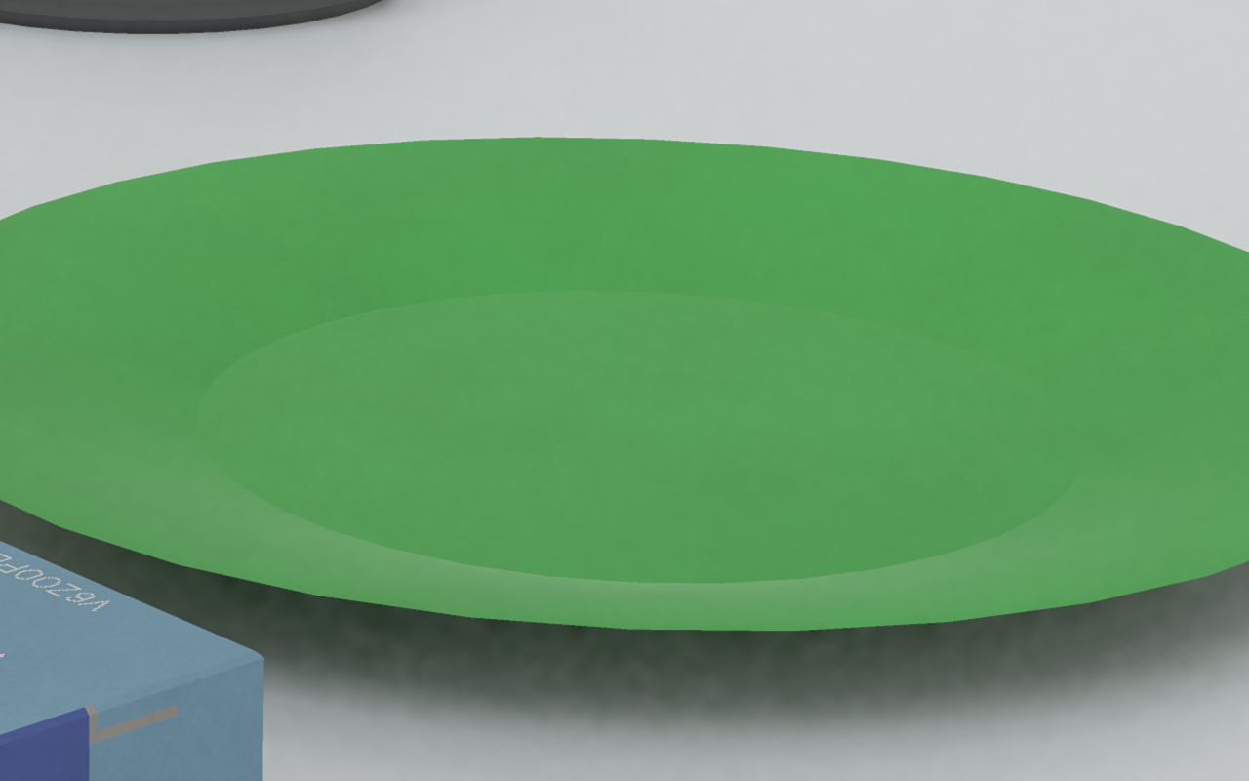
The plate at (629, 383) and the spot at pixel (967, 144) are 7.1 inches apart.
The spot at pixel (480, 322) sits 27.6 inches from the camera.
In camera coordinates, the spot at pixel (694, 208) has a depth of 29.2 inches.
The range from the camera to the plate at (629, 383) is 26.5 inches.
The spot at pixel (480, 322) and the spot at pixel (694, 208) are 2.3 inches apart.
